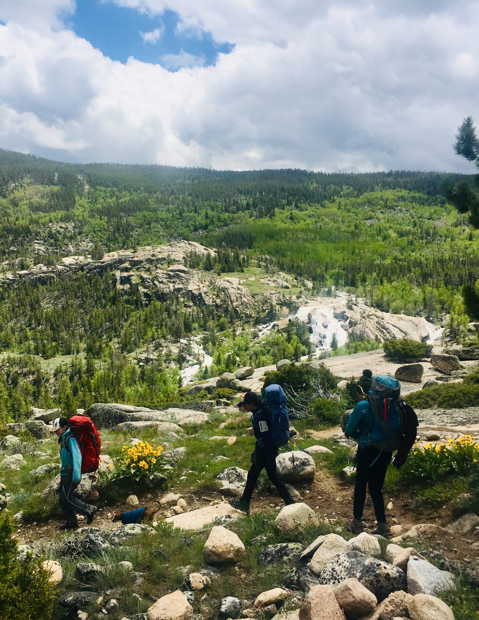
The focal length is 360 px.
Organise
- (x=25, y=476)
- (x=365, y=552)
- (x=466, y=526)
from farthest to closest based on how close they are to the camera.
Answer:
(x=25, y=476)
(x=466, y=526)
(x=365, y=552)

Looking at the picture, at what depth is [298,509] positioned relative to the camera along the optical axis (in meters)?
6.50

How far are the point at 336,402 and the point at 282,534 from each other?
13750 millimetres

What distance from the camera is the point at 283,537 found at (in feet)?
19.8

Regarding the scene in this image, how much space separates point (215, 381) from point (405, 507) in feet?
134

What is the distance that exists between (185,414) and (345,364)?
21.6 m

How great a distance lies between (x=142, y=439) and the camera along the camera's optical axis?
16594 millimetres

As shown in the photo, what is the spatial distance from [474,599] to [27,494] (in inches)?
382

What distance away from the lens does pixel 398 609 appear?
3.77 meters

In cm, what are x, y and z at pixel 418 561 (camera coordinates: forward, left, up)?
(432, -212, -298)

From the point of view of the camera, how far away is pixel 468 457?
7.54 m

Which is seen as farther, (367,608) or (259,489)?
(259,489)

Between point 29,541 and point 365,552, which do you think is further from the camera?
point 29,541

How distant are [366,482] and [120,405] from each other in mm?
21997

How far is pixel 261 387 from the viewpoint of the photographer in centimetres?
3341

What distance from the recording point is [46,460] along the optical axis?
13289 mm

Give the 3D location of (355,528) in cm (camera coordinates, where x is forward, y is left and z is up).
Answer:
(638, -203, -382)

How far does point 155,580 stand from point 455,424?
13599mm

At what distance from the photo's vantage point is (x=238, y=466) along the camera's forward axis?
11.4m

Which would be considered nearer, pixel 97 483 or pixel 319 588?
pixel 319 588

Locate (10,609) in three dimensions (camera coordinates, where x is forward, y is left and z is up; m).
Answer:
(3.41, 2.14, -2.80)

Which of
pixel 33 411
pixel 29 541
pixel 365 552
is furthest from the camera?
pixel 33 411

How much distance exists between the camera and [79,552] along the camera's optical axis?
5836mm
